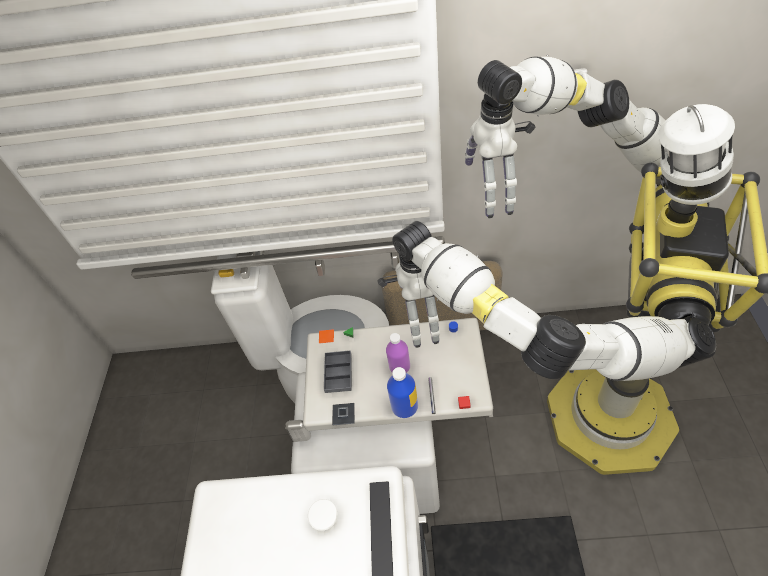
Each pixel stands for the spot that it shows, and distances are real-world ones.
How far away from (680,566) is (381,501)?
1471mm

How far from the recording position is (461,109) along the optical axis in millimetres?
2085

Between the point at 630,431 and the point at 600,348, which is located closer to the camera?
the point at 600,348

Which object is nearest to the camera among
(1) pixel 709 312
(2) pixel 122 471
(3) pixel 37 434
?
(1) pixel 709 312

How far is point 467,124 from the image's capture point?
2138 millimetres

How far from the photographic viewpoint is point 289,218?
6.717 feet

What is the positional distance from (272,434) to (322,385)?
0.946m

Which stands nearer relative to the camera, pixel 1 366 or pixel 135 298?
pixel 1 366

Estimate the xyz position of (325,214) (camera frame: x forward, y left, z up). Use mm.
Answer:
(2039, 215, 270)

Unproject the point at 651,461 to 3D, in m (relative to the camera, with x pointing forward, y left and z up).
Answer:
(2.522, -1.214, -0.788)

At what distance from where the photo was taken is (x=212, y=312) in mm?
3009

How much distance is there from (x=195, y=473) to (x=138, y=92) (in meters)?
1.896

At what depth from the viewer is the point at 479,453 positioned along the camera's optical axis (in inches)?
105.41

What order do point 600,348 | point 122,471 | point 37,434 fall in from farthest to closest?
point 122,471
point 37,434
point 600,348

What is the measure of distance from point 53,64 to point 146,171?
0.405m

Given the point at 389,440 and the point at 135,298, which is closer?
the point at 389,440

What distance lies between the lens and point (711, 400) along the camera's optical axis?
2.716 meters

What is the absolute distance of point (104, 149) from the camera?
5.831 ft

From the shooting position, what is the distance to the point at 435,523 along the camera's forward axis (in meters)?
2.501

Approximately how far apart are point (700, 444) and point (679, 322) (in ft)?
4.678

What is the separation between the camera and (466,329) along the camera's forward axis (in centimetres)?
214.9

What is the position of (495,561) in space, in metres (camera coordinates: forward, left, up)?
(2.363, -0.474, -1.163)

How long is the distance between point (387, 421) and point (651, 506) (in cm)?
134.9
